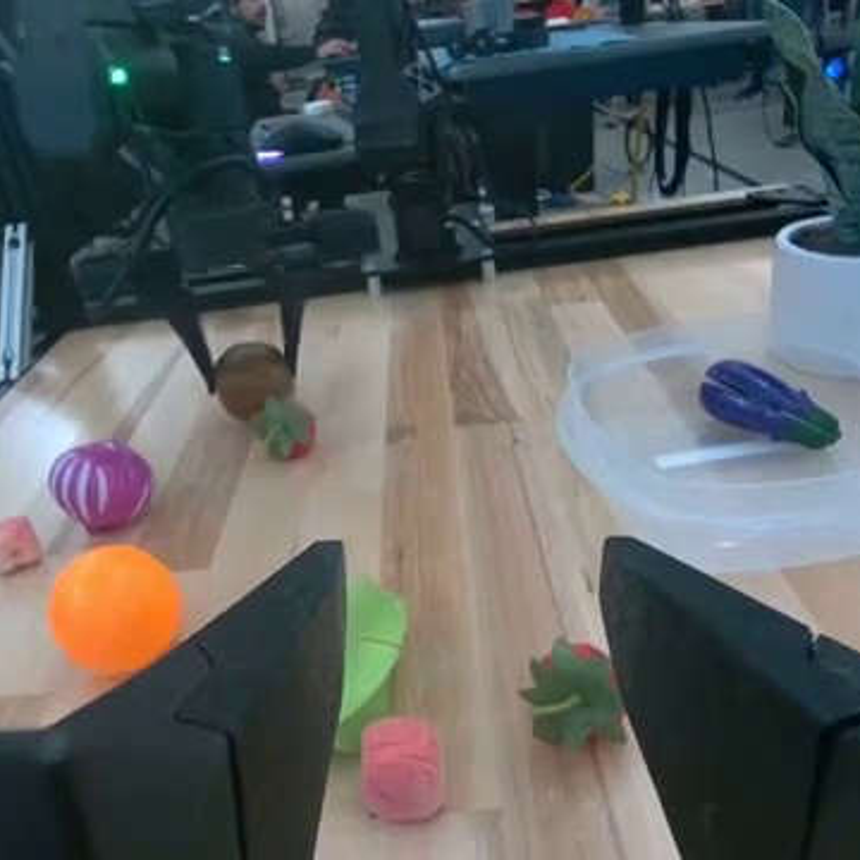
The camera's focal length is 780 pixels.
<question>If a cursor that belongs on the kiwi sat on the purple eggplant instead, which way would it be off, right or left?</question>
<answer>right</answer>
<question>If the image is split into two equal columns numbered 0 and 1 from the right, which holds the purple eggplant, column 0 or column 1?</question>
<answer>column 0</answer>
<question>To move the kiwi toward the middle of the image, do I slide it left or right?</question>
<answer>right</answer>
